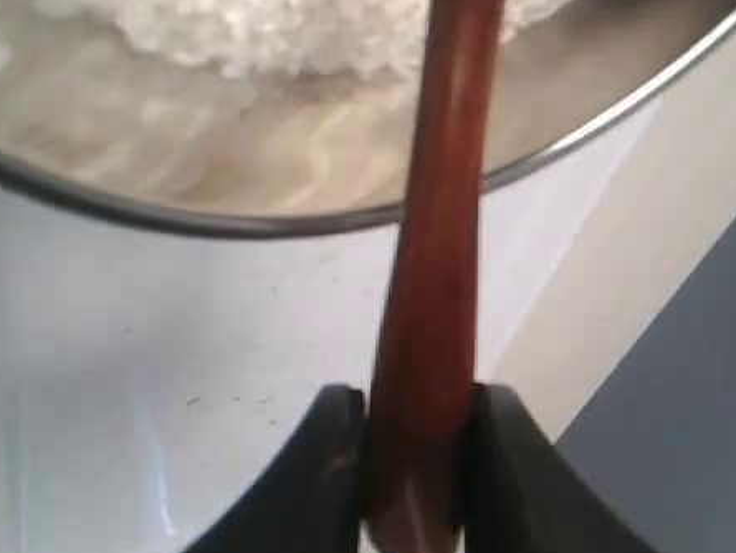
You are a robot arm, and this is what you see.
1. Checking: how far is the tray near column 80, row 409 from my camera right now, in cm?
It's roughly 22.0 cm from the lens.
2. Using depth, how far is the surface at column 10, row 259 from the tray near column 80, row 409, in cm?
Around 6.5 cm, point to point.
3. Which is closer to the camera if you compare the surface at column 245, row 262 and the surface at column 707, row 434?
Closer: the surface at column 245, row 262
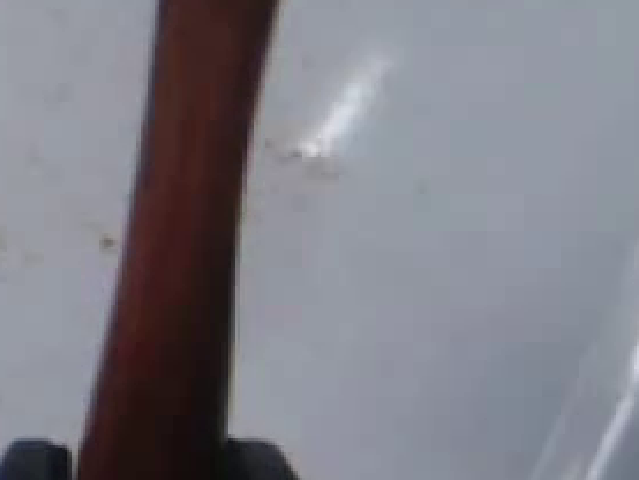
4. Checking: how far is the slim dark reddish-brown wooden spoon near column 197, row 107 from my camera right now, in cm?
It's roughly 9.3 cm from the lens.
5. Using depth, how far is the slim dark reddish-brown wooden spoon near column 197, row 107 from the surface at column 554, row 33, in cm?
Around 10.0 cm, point to point.
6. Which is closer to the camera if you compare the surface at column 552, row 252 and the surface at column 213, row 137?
Closer: the surface at column 213, row 137
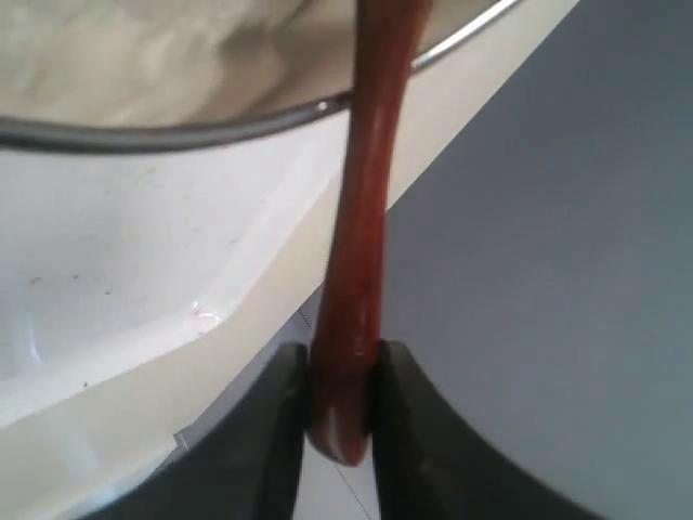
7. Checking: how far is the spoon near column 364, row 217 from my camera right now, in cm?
It's roughly 9.9 cm from the lens.
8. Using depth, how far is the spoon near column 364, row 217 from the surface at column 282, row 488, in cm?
Around 4.7 cm, point to point.
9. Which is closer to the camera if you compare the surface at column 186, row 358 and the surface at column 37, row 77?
Closer: the surface at column 37, row 77
